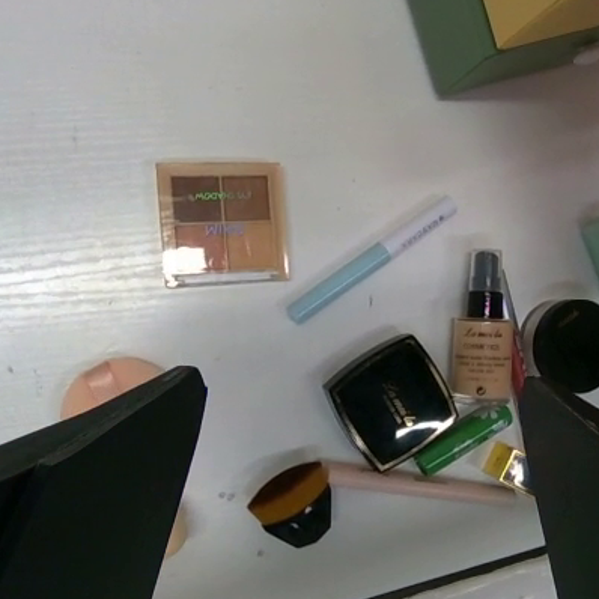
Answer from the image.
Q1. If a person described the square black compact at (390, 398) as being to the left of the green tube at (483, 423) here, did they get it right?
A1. yes

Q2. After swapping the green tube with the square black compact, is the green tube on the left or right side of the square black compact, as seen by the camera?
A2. left

